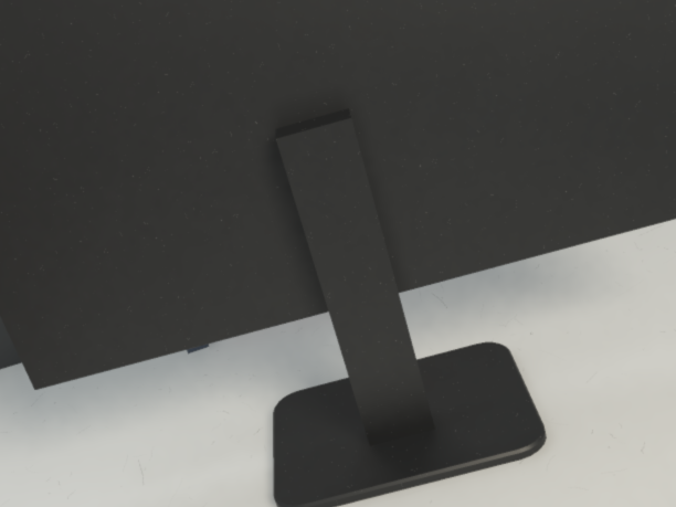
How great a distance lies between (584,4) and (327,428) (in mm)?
399

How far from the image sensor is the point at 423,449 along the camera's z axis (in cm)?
77.9

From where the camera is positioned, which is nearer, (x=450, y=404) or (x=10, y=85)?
(x=10, y=85)

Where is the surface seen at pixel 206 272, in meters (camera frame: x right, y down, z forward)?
(-0.102, 0.014, 0.759)

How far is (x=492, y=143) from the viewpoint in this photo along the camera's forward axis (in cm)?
73.2

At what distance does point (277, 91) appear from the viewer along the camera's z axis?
27.80 inches

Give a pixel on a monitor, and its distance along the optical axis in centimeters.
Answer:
(294, 178), 70.5 centimeters

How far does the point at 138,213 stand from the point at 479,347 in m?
0.338

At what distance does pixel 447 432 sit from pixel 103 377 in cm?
43.2

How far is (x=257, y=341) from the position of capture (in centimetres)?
103.6

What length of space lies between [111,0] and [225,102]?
104mm

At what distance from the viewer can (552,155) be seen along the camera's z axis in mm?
739

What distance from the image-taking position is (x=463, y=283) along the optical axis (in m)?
1.033

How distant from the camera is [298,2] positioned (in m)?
0.682

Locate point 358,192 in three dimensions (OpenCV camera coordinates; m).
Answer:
(0.015, -0.044, 0.713)

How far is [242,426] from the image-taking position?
2.940 ft

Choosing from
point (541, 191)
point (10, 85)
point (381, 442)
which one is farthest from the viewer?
point (381, 442)

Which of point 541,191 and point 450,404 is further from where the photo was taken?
point 450,404
